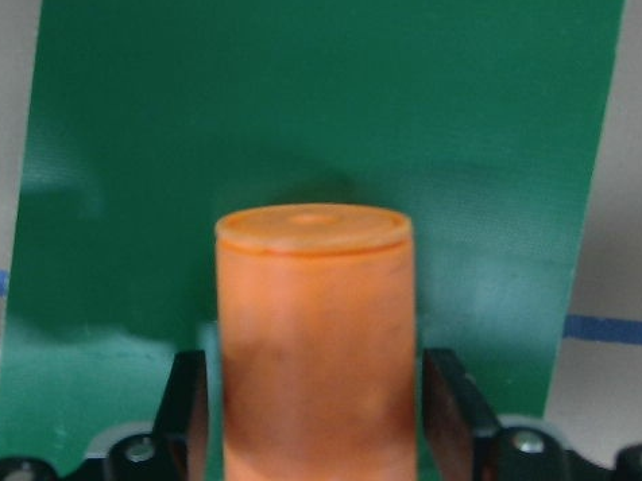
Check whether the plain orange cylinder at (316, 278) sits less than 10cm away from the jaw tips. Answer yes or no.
Yes
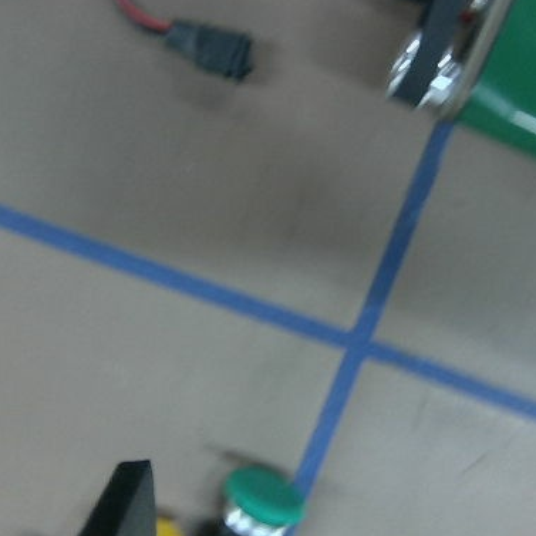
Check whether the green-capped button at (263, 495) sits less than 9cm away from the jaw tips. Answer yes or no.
No
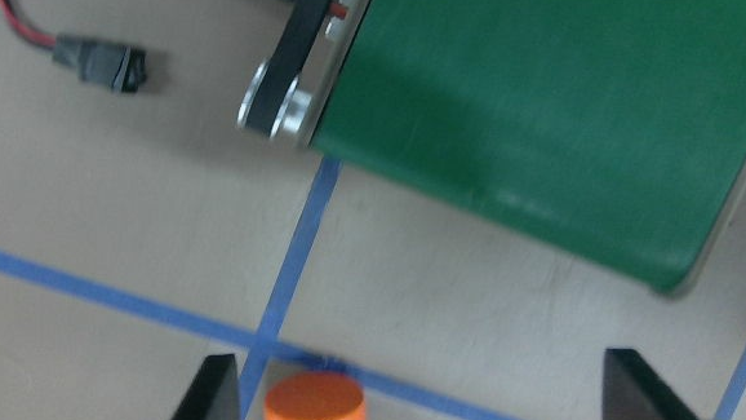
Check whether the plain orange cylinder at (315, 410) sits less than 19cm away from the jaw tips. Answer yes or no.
Yes
